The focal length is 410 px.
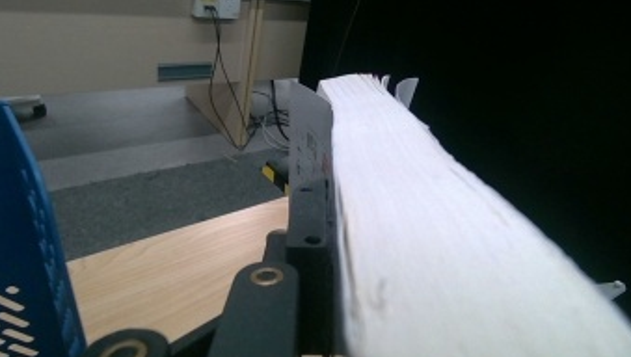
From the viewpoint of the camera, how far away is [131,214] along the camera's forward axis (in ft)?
4.724

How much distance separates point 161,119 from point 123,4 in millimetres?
770

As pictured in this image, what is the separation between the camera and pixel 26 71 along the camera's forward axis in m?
1.258

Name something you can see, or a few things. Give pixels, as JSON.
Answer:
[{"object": "white page block", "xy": [445, 246]}]

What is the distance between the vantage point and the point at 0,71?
1.217 meters

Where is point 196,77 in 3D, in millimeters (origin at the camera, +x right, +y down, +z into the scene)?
(-471, -401, 1615)

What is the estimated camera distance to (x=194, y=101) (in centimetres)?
218.5

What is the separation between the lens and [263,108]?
2.287 m

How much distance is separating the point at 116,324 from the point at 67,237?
1.057 meters

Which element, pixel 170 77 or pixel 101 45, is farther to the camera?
pixel 170 77

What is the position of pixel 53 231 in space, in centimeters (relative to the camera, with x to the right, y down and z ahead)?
(-11.7, 2.4, 18.1)

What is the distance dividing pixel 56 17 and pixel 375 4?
1039mm

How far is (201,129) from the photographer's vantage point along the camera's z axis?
2026 mm

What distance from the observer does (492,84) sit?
3.991ft

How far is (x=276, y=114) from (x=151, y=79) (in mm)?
769

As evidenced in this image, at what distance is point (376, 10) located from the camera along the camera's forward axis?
1499 millimetres

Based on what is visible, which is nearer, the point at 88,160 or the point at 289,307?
the point at 289,307

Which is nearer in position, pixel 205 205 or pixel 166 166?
pixel 205 205
